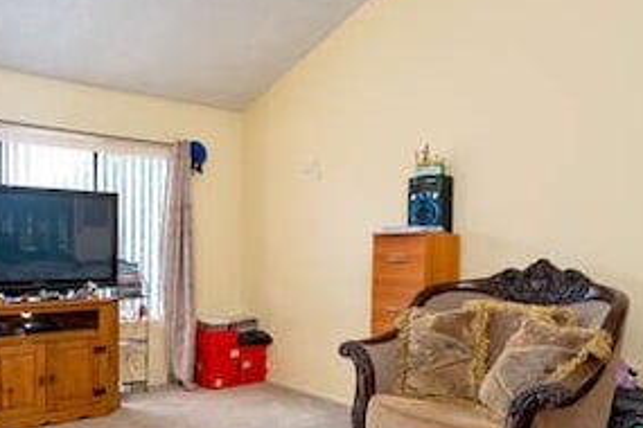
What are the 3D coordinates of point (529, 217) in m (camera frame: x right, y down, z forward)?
(1.17, 0.03, 3.43)

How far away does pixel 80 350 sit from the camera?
378 cm

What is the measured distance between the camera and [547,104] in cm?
339

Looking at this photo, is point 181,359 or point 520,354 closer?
point 520,354

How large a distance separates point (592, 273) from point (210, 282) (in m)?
3.16

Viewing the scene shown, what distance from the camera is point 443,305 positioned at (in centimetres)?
327

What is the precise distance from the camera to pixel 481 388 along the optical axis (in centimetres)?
263

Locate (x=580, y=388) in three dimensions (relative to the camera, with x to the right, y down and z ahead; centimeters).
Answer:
(98, 68, 227)

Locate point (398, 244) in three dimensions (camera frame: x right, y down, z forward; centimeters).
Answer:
(46, 20, 364)

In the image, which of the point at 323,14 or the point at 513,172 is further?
the point at 323,14

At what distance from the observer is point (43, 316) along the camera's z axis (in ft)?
12.1

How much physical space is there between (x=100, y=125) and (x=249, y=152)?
4.61 feet

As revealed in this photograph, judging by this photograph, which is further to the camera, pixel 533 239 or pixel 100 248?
pixel 100 248

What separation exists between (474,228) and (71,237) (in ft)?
9.22

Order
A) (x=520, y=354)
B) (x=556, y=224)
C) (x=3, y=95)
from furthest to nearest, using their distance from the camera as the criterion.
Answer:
(x=3, y=95), (x=556, y=224), (x=520, y=354)

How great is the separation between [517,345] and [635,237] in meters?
0.95

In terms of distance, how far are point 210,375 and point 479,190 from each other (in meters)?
2.60

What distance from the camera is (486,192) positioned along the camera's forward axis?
11.9ft

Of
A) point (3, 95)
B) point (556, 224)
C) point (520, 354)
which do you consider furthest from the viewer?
point (3, 95)

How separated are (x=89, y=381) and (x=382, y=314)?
6.75ft

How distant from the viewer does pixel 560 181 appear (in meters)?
3.31

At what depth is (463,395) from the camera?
2787 mm

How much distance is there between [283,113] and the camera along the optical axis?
5.03 metres
